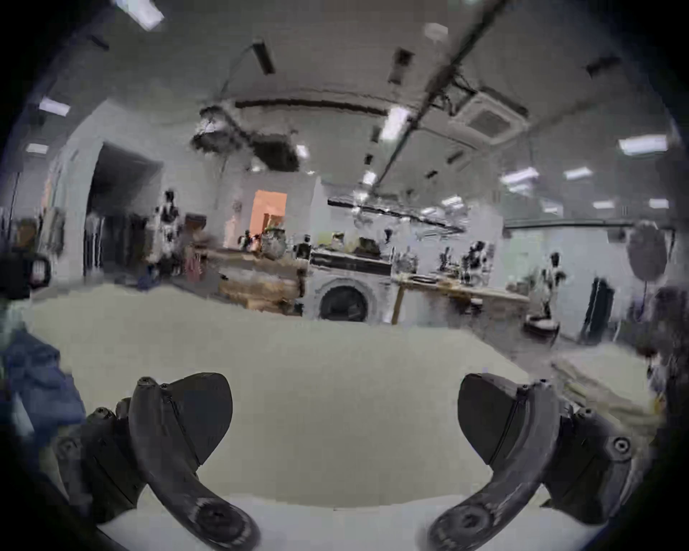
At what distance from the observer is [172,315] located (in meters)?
0.634

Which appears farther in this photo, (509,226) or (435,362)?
(509,226)

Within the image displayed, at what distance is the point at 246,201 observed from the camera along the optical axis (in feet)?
19.724

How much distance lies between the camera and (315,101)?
3038 millimetres

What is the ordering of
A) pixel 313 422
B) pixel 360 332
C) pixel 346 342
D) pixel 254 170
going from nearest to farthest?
pixel 313 422 → pixel 346 342 → pixel 360 332 → pixel 254 170

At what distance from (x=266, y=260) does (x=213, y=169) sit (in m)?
5.734

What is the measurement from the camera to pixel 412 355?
659mm

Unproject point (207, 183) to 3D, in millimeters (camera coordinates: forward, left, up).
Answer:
(4821, 4083, 2758)

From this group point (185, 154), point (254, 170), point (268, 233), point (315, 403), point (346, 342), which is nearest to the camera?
point (315, 403)

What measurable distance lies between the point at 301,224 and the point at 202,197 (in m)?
3.213

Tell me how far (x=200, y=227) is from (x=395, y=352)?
18.583 ft

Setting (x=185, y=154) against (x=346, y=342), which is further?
(x=185, y=154)

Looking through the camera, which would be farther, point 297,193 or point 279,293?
point 297,193

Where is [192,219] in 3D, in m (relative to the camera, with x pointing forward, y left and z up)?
(4.243, 3.964, 1.468)

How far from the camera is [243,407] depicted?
1.097 ft

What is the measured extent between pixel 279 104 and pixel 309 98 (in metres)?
0.633

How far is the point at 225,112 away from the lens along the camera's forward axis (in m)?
2.771

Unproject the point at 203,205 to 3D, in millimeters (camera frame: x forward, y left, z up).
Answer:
(4832, 4118, 2045)

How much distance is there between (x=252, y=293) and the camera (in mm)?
1650

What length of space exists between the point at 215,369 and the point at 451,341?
0.889 m

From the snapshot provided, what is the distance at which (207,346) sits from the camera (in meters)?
0.522

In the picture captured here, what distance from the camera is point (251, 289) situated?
5.769ft

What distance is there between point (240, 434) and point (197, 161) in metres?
6.544
